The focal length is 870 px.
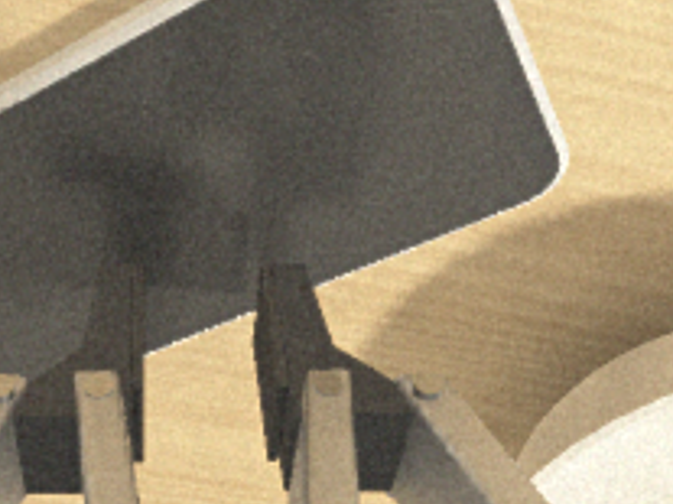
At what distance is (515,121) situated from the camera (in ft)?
0.524

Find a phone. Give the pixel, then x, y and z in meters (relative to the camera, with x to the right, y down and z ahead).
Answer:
(203, 144), at (-0.024, -0.019, 0.154)

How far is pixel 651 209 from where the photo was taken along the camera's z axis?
18.8 centimetres

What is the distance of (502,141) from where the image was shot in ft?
0.532

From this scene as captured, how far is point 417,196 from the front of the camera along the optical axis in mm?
168

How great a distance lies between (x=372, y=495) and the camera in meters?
0.244

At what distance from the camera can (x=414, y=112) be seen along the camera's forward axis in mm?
155
